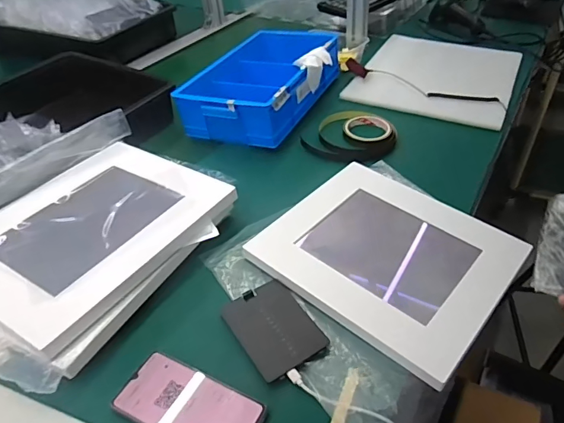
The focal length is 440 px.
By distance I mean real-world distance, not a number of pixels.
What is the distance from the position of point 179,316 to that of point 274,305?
0.115 m

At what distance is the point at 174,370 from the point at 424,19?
1.107m

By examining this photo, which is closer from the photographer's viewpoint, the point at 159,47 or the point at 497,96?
the point at 497,96

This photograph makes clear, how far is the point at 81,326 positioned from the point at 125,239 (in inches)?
4.90

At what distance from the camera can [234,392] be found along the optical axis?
0.448 metres

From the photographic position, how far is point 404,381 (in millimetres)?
454

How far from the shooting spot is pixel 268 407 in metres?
0.445

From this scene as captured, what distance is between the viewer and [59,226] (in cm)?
60.0

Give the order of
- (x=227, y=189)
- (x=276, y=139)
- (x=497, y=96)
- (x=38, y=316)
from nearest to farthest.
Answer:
(x=38, y=316)
(x=227, y=189)
(x=276, y=139)
(x=497, y=96)

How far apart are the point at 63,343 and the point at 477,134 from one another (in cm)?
73.5

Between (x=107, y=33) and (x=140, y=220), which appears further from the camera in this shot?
(x=107, y=33)

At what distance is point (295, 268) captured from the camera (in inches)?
22.25

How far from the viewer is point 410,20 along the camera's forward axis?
1.195m

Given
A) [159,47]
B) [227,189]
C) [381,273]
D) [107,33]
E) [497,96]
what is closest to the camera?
[381,273]

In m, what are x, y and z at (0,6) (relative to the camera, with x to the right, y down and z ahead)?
(-0.654, -0.479, 1.120)

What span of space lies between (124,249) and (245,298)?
0.160 metres

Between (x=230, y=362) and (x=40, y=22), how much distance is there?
0.948 meters

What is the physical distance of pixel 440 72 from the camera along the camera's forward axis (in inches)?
39.87

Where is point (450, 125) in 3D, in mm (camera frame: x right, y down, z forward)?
(324, -164, 814)

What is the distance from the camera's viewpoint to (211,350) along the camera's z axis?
50.6cm

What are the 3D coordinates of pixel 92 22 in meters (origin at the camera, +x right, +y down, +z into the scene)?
(-0.418, -0.423, 1.046)

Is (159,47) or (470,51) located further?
(159,47)

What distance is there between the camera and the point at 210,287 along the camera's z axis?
1.865 ft
